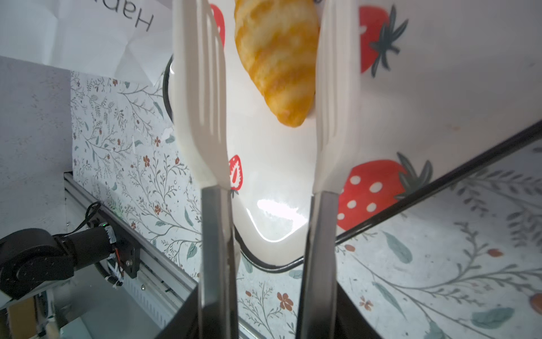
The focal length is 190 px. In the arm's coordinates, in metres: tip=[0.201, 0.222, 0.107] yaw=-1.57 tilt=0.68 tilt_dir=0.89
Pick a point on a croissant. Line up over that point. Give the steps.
Croissant: at (277, 28)
Going straight down, the gripper lands at: (321, 218)
Gap right in the picture ≈ -0.018 m
Gap up in the picture ≈ 0.136 m
Picture right, in the arm's axes = (cos(yaw), sin(yaw)) = (cos(-1.57), sin(-1.57)) = (0.001, -1.000)
Picture up, in the arm's axes = (-sin(yaw), cos(yaw)) = (1.000, 0.001)
Move = gap right × picture right + gap up × picture up = -0.018 × (0.001, -1.000) + 0.136 × (1.000, 0.001) = (0.136, 0.018) m
Target = tip + move = (0.201, 0.222) + (0.136, 0.018) = (0.337, 0.240) m
Distance to move = √(0.136² + 0.018²) = 0.137 m
Lined up to begin with (within 0.02 m)? 0.137 ≥ 0.02, so no
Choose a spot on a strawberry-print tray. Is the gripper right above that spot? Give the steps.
Strawberry-print tray: at (447, 98)
Going straight down, the gripper lands at: (321, 218)
Gap right in the picture ≈ 0.082 m
Gap up in the picture ≈ 0.089 m
Picture right, in the arm's axes = (cos(yaw), sin(yaw)) = (cos(-1.57), sin(-1.57)) = (0.001, -1.000)
Picture up, in the arm's axes = (-sin(yaw), cos(yaw)) = (1.000, 0.001)
Move = gap right × picture right + gap up × picture up = 0.082 × (0.001, -1.000) + 0.089 × (1.000, 0.001) = (0.089, -0.082) m
Target = tip + move = (0.201, 0.222) + (0.089, -0.082) = (0.290, 0.140) m
Distance to move = √(0.089² + (-0.082)²) = 0.121 m
Lined up (within 0.02 m)? 0.121 ≥ 0.02, so no
